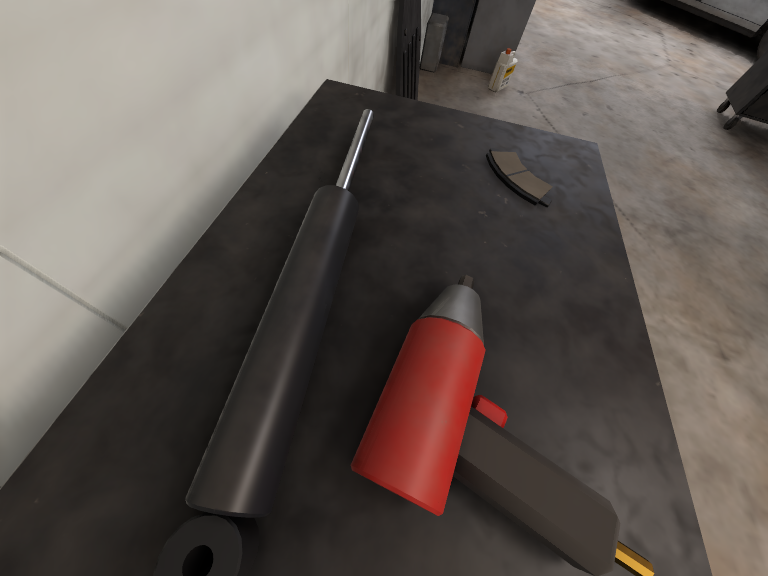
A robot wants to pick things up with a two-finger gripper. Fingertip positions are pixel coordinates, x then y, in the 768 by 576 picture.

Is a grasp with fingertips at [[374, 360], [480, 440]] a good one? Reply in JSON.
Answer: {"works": true}

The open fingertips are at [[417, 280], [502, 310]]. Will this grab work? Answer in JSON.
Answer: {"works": false, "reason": "off_balance"}

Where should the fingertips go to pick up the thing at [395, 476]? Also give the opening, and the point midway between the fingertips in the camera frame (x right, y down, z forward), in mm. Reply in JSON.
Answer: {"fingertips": [[382, 353], [483, 400]], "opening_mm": 80, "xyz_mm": [35, 65, 217]}

